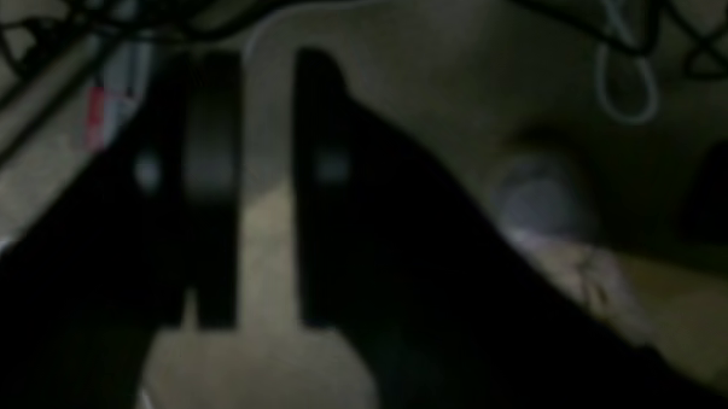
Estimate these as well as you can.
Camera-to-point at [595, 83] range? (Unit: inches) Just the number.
22.0

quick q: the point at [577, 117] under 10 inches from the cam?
No.

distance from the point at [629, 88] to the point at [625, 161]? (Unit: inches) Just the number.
2.6

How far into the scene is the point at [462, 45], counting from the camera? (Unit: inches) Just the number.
21.2

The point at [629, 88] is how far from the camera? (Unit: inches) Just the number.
22.1

